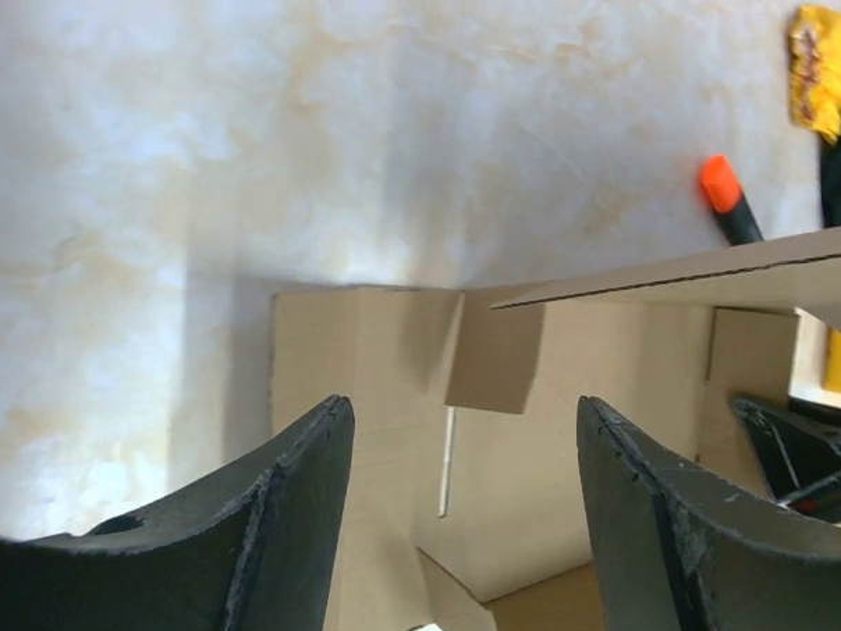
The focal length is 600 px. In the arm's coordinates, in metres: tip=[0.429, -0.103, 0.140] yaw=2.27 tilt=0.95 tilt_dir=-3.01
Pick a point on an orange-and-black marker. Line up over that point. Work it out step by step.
Orange-and-black marker: pixel (717, 177)
Where the gripper would land: (283, 355)
Offset right in the image ≈ 0.307 m
Offset up in the image ≈ 0.097 m
Image right, in the arm's axes = (cos(yaw), sin(yaw)) = (cos(2.27), sin(2.27)) = (-0.644, 0.765)
Image up, in the arm's axes = (-sin(yaw), cos(yaw)) = (-0.765, -0.644)
Move = offset right × image right + offset up × image up = 0.307 × (-0.644, 0.765) + 0.097 × (-0.765, -0.644) = (-0.272, 0.172) m
Goal = tip + move = (0.429, -0.103) + (-0.272, 0.172) = (0.157, 0.069) m
Distance to move = √((-0.272)² + 0.172²) = 0.322 m
Lined up already (within 0.02 m)? 0.322 ≥ 0.02, so no
